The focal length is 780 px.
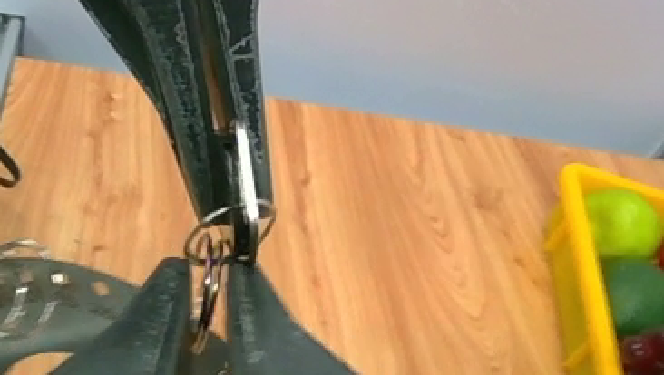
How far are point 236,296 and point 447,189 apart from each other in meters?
0.61

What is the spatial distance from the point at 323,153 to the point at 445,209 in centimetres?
11.6

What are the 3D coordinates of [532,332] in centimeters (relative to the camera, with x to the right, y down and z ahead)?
(15.0, 11.1, 62.4)

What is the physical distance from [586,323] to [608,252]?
0.337 ft

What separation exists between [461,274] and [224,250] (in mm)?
521

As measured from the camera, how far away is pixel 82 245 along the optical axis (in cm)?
53.5

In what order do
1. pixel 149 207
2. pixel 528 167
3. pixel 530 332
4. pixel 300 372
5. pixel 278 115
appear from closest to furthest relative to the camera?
1. pixel 300 372
2. pixel 149 207
3. pixel 530 332
4. pixel 278 115
5. pixel 528 167

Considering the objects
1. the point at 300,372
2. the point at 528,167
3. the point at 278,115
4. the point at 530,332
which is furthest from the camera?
the point at 528,167

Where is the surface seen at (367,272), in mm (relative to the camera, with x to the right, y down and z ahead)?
(25, 66, 612)

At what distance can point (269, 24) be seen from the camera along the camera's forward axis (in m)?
0.74

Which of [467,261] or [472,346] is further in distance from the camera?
[467,261]

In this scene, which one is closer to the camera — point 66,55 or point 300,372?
point 300,372

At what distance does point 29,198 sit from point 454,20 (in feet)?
1.44

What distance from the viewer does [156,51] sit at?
135mm

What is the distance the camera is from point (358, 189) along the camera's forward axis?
684mm

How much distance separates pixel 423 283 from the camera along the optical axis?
0.62 meters

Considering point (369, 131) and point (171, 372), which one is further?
point (369, 131)

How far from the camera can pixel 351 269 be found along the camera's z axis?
608mm

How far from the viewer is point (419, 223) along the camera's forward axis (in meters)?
0.68

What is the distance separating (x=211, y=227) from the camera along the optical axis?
0.15 metres

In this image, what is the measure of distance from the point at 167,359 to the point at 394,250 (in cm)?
55.1

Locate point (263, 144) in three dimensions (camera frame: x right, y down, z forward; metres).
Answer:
(-0.014, -0.008, 0.150)

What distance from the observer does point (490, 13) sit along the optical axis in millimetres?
777
